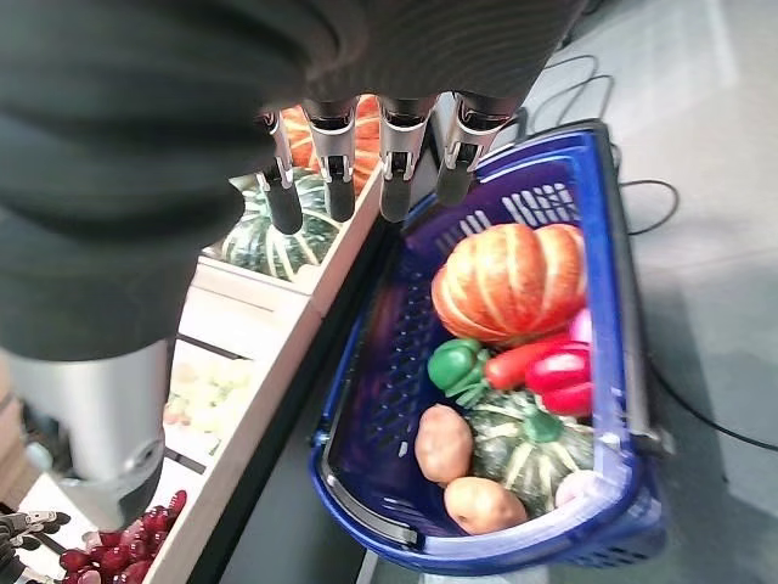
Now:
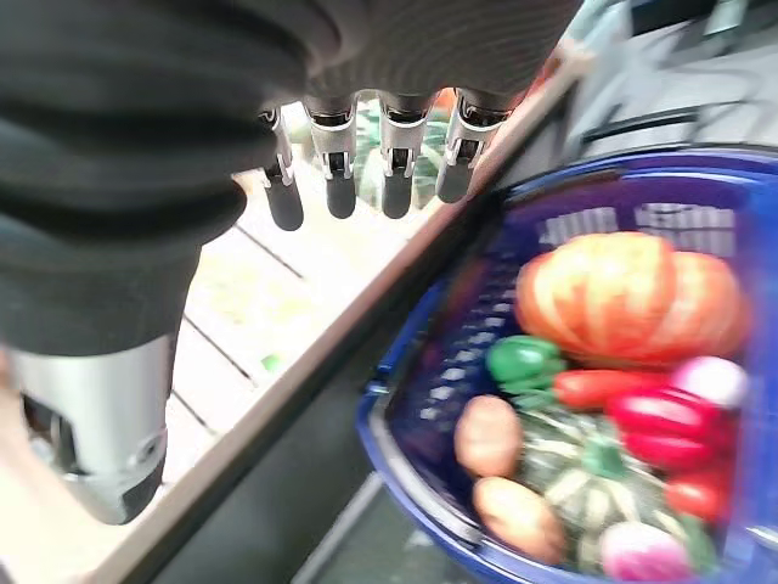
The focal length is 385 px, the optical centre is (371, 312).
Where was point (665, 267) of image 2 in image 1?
[530, 244]
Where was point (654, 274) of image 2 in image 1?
[520, 253]
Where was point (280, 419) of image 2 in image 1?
[239, 493]
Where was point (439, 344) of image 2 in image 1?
[375, 375]
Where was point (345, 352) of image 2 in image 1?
[285, 410]
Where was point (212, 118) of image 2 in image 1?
on the gripper
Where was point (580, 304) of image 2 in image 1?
[476, 299]
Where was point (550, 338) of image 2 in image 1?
[468, 336]
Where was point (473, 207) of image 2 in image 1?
[367, 246]
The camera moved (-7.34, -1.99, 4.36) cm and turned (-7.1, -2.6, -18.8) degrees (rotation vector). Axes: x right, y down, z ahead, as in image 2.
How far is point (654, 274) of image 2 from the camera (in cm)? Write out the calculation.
Match in image 1: (520, 253)
Lens distortion: small
Corrected for the turn = (520, 253) rotated by (7.1, 2.6, 18.8) degrees = (563, 259)
Shift in x = 563 - 654 = -91 px
Pixels from centre = 563 - 371 = 192 px
Depth = (focal length * move right - pixels from centre * move ahead) / shift = (385 * (-7.34) - 192 * 4.36) / (-91) = (-2825.9 - 837.12) / (-91) = -3663.02 / (-91) = 40.3 cm
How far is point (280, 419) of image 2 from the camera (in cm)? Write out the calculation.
Match in image 1: (239, 493)
Lens distortion: small
Corrected for the turn = (239, 493) rotated by (7.1, 2.6, 18.8) degrees = (222, 391)
Shift in x = 222 - 280 = -58 px
Pixels from centre = 222 - 371 = -149 px
Depth = (focal length * move right - pixels from centre * move ahead) / shift = (385 * (-7.34) - (-149) * 4.36) / (-58) = (-2825.9 - (-649.64)) / (-58) = -2176.26 / (-58) = 37.5 cm
